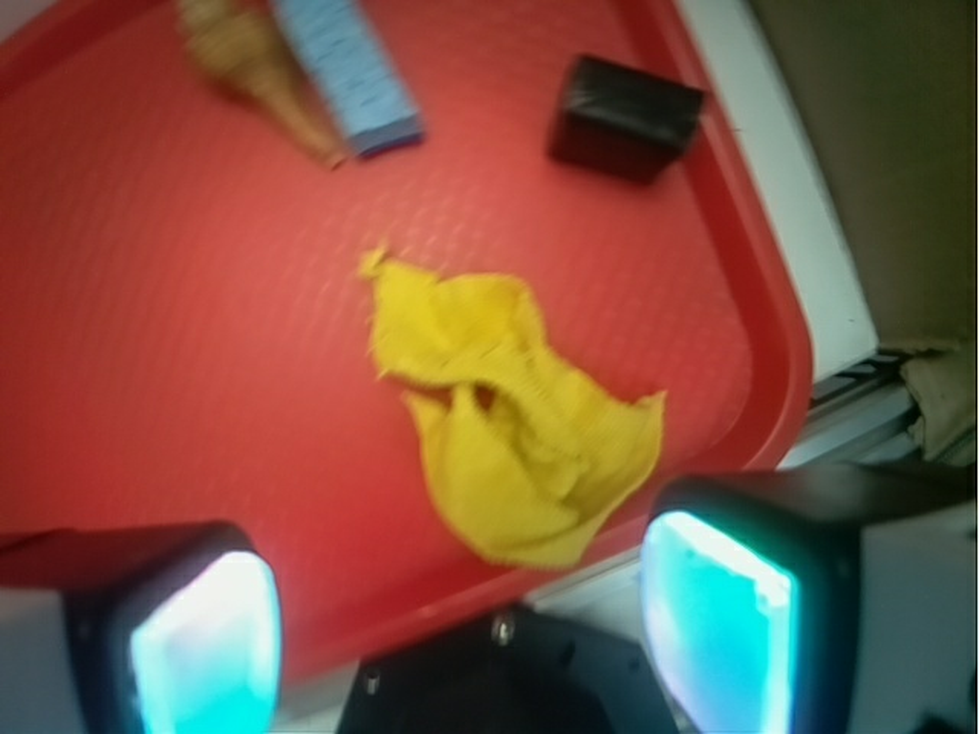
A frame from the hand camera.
The box at (x=626, y=116) less wide than 20 millimetres? Answer in JSON.
Answer:
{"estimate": false}
Range to the box at (x=626, y=116)? (in mm) Roughly is fine. Answer in JSON.
Answer:
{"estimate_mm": 167}
